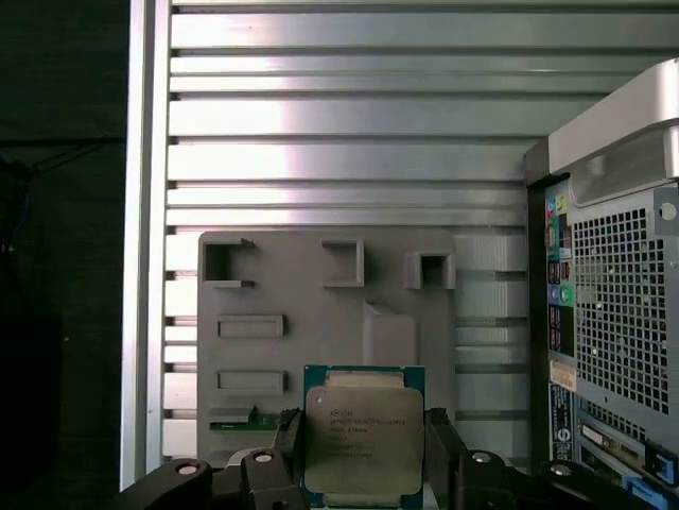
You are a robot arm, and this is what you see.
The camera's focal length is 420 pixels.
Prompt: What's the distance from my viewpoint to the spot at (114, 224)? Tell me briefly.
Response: Looks like 120.8 cm.

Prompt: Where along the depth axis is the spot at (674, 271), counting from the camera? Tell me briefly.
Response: 21.0 cm.

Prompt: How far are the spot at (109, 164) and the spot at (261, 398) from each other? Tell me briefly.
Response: Straight line: 112.3 cm.

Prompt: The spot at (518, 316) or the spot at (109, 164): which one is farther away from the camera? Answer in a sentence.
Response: That would be the spot at (109, 164).

